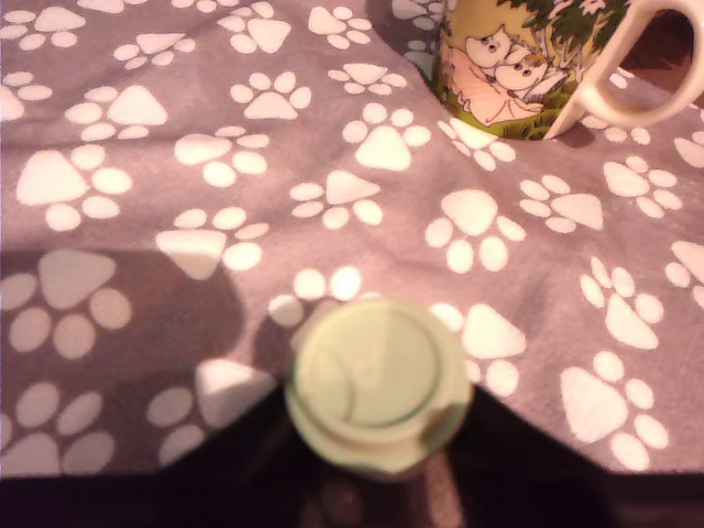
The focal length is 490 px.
pale cream-yellow coffee capsule pixel = (378, 380)
camera depth of the spot at pixel (125, 42) = 210 millimetres
coffee cup position in the image = (517, 59)
the spot at pixel (73, 286) z distance from camera = 140 millimetres
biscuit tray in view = No
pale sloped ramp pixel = Not found
